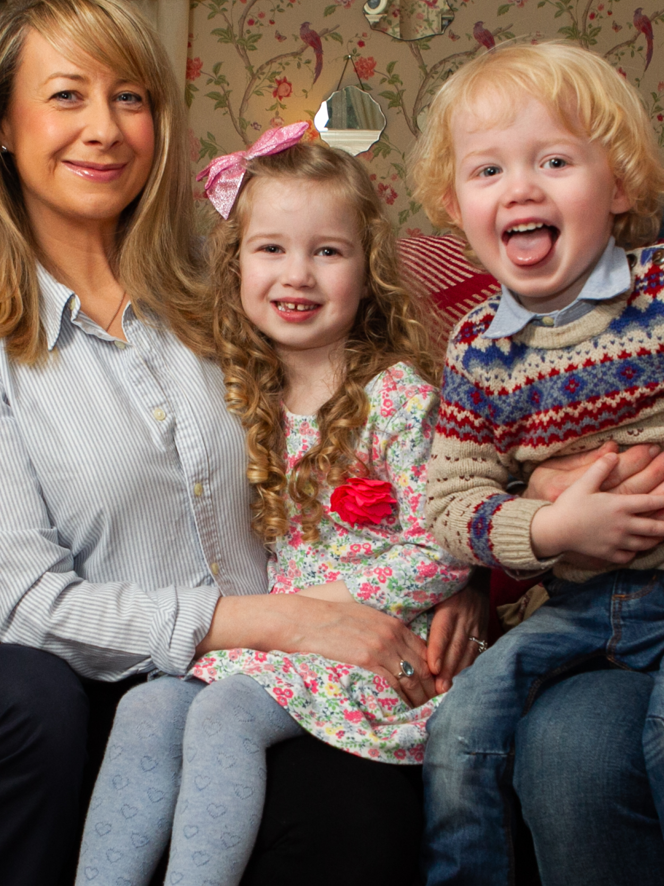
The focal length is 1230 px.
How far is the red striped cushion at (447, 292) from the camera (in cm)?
174.8
